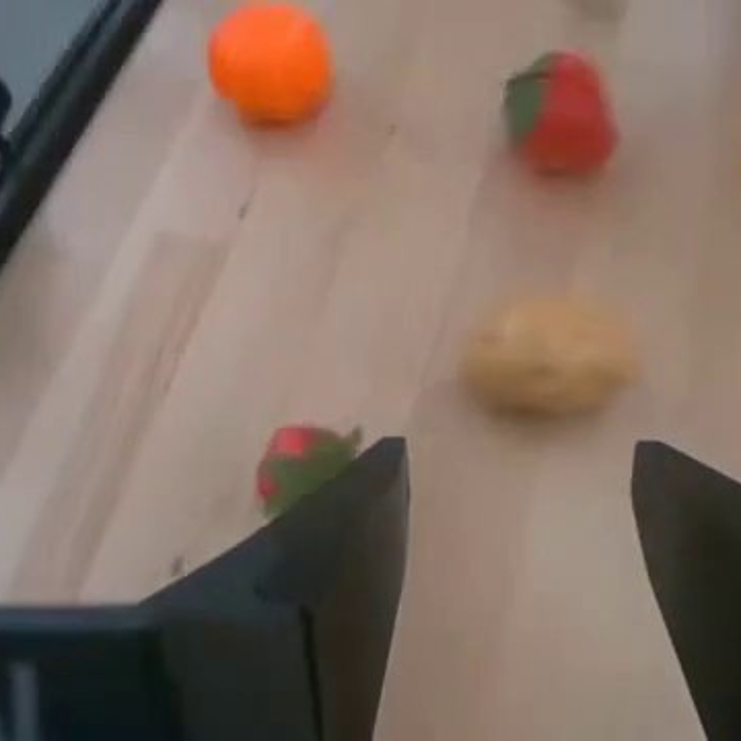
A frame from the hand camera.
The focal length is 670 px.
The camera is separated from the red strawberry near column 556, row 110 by 261 millimeters.
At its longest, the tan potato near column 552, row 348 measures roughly 56 millimeters.
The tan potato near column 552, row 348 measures 39 millimeters across.
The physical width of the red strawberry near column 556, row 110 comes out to 40 millimeters.
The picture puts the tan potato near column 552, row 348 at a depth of 216 millimeters.
